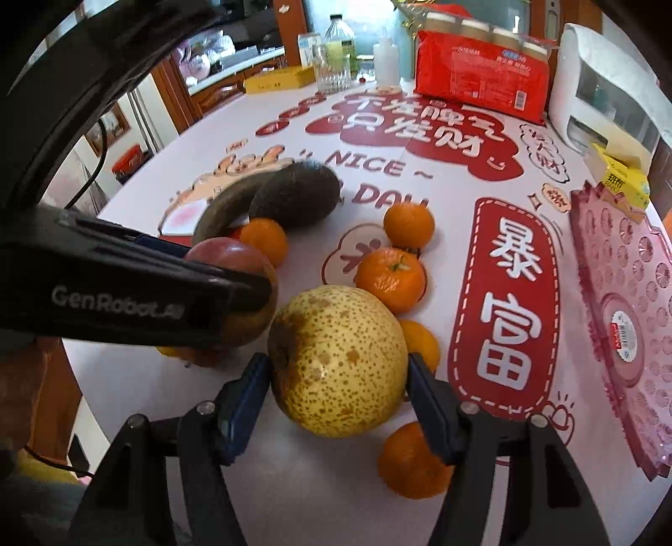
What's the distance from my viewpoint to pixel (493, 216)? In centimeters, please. 21.1
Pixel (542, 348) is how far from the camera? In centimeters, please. 14.4
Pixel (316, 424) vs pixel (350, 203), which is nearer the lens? pixel (316, 424)
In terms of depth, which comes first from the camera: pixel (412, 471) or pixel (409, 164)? pixel (412, 471)
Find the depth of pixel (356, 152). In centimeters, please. 28.5
